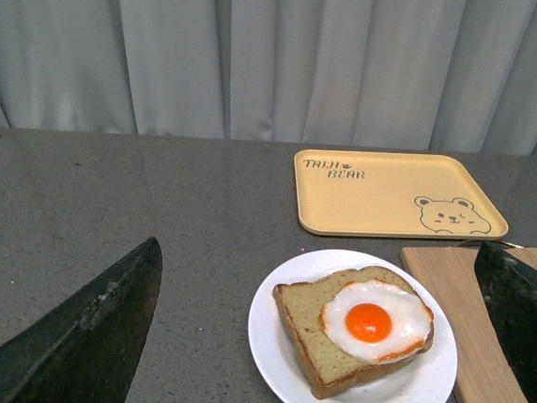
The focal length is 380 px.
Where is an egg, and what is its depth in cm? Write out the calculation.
Pixel: (378, 322)
Endpoints: (332, 300), (423, 345)
Apparent span = √((423 − 332)² + (345 − 300)²) = 102 px
Actual span ≈ 8.8 cm
Depth = focal length × actual span ÷ apparent span = 380 × 8.8 ÷ 102 = 32.8 cm
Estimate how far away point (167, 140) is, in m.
0.73
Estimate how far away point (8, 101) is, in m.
0.72
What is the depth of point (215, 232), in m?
0.51
